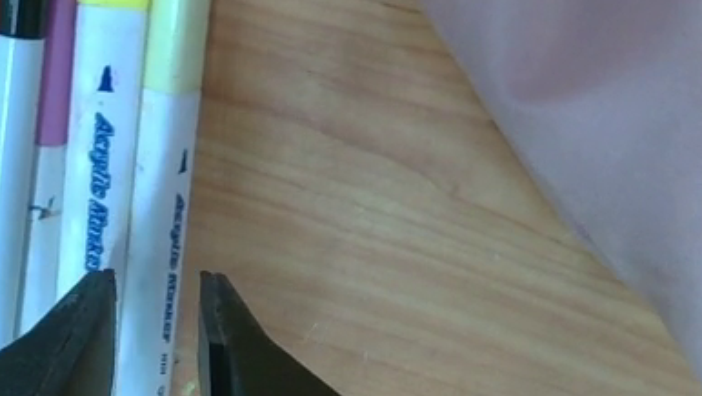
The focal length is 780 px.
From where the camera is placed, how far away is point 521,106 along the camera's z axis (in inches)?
4.89

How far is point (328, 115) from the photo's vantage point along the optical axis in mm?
159

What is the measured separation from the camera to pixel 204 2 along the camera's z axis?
0.14 metres

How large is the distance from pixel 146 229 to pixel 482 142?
0.07 m

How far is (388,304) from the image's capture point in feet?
0.57

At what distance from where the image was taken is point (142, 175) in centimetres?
14.3

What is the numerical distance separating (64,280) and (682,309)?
0.11m

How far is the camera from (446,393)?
185 millimetres

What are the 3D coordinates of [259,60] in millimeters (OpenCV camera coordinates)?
(-18, -27, 153)

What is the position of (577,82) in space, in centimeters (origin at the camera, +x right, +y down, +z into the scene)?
(3.2, -1.7, 12.4)

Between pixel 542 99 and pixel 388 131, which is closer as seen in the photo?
pixel 542 99

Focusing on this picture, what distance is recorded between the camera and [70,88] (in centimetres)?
13.8

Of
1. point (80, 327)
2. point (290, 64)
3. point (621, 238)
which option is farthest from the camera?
point (290, 64)

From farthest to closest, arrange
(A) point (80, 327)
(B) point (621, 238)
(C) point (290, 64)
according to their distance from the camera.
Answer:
(C) point (290, 64) → (B) point (621, 238) → (A) point (80, 327)

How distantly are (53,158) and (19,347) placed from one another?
53 mm

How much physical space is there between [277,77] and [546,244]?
6.8cm

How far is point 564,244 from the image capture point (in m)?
0.18

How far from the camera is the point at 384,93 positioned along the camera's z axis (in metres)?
0.16

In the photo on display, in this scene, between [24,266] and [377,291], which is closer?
[24,266]

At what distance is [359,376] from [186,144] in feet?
0.23

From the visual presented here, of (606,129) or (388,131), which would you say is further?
(388,131)

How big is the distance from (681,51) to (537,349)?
0.08 metres

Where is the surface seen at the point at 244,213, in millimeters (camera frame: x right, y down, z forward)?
(-23, 3, 162)
